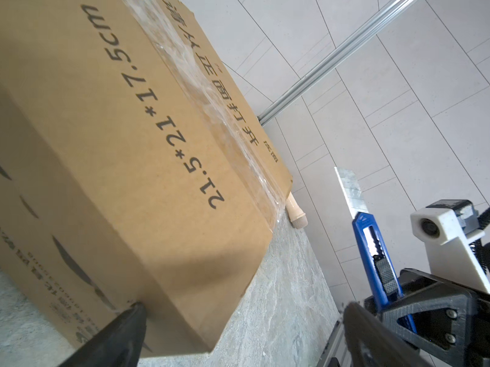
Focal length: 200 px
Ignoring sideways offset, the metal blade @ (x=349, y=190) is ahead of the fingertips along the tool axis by 0.131 meters.
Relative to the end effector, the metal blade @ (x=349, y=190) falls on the right.
